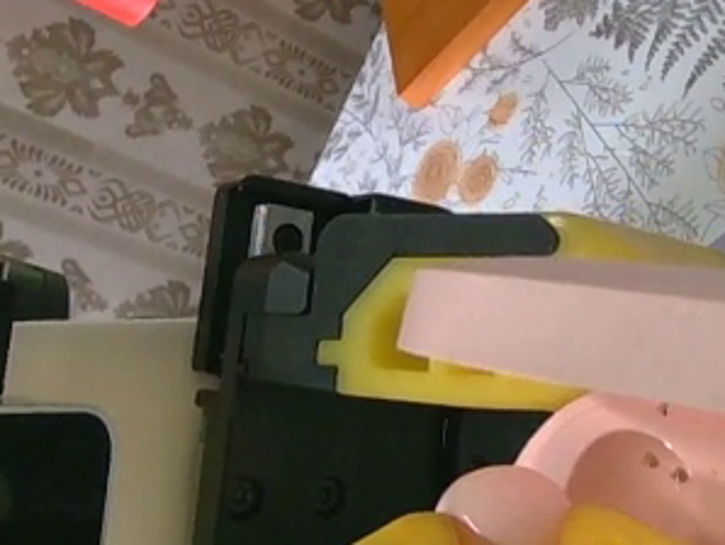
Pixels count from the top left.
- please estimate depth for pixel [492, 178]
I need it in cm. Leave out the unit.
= 48.4
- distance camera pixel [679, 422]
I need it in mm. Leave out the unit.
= 99
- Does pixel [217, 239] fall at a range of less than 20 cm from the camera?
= Yes.
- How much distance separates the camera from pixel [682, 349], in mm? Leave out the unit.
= 66
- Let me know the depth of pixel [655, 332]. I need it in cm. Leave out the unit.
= 6.7
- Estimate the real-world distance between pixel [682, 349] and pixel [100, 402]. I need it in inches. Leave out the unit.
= 4.4
